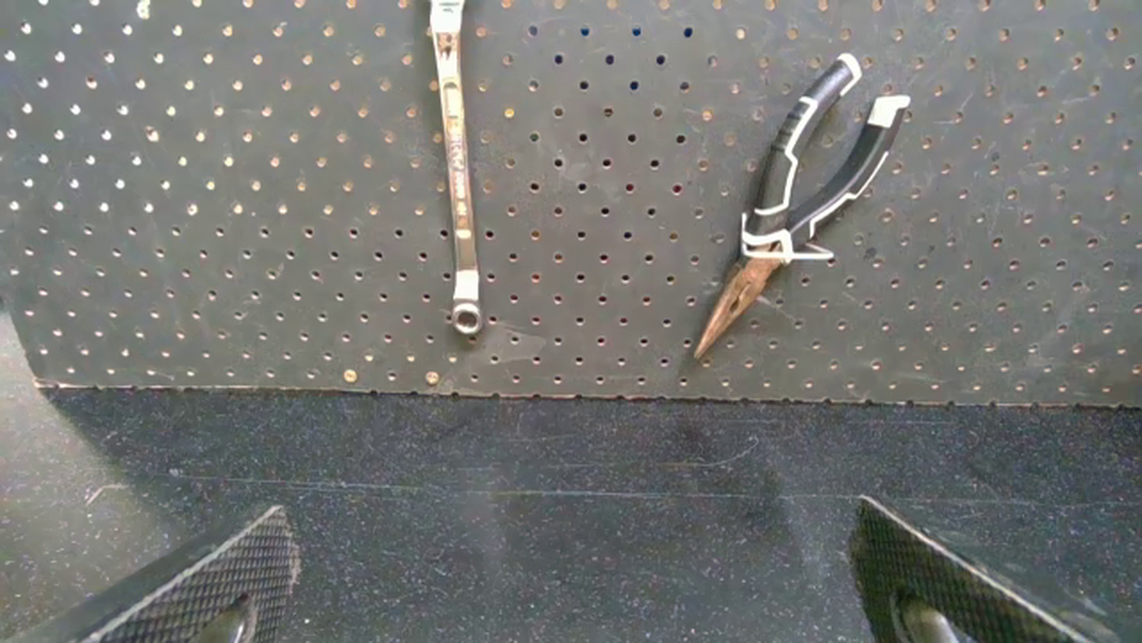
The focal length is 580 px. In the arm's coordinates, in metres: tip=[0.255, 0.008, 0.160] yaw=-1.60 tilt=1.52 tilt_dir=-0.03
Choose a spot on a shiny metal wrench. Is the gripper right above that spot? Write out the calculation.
Shiny metal wrench: at (466, 293)
Where the gripper would land: below the image
Error right in the image ≈ -0.066 m
Error up in the image ≈ 0.230 m
Image right, in the arm's axes = (cos(yaw), sin(yaw)) = (cos(-1.60), sin(-1.60)) = (-0.029, -1.000)
Image up, in the arm's axes = (-sin(yaw), cos(yaw)) = (1.000, -0.029)
Move = error right * image right + error up * image up = -0.066 * (-0.029, -1.000) + 0.230 * (1.000, -0.029) = (0.232, 0.059) m
Target = tip + move = (0.255, 0.008) + (0.232, 0.059) = (0.487, 0.067) m
Distance to move = sqrt(0.232^2 + 0.059^2) = 0.239 m
Lined up (within 0.02 m)? 0.239 >= 0.02, so no
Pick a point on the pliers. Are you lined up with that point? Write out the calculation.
Pliers: at (778, 229)
Where the gripper would land: below the image
Error right in the image ≈ 0.103 m
Error up in the image ≈ 0.232 m
Image right, in the arm's axes = (cos(yaw), sin(yaw)) = (cos(-1.60), sin(-1.60)) = (-0.029, -1.000)
Image up, in the arm's axes = (-sin(yaw), cos(yaw)) = (1.000, -0.029)
Move = error right * image right + error up * image up = 0.103 * (-0.029, -1.000) + 0.232 * (1.000, -0.029) = (0.229, -0.110) m
Target = tip + move = (0.255, 0.008) + (0.229, -0.110) = (0.484, -0.102) m
Distance to move = sqrt(0.229^2 + (-0.110)^2) = 0.254 m
Lined up (within 0.02 m)? 0.254 >= 0.02, so no
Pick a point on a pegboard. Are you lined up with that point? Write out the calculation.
Pegboard: at (227, 220)
Where the gripper would land: below the image
Error right in the image ≈ -0.207 m
Error up in the image ≈ 0.243 m
Image right, in the arm's axes = (cos(yaw), sin(yaw)) = (cos(-1.60), sin(-1.60)) = (-0.029, -1.000)
Image up, in the arm's axes = (-sin(yaw), cos(yaw)) = (1.000, -0.029)
Move = error right * image right + error up * image up = -0.207 * (-0.029, -1.000) + 0.243 * (1.000, -0.029) = (0.249, 0.200) m
Target = tip + move = (0.255, 0.008) + (0.249, 0.200) = (0.504, 0.208) m
Distance to move = sqrt(0.249^2 + 0.200^2) = 0.319 m
Lined up (within 0.02 m)? 0.319 >= 0.02, so no
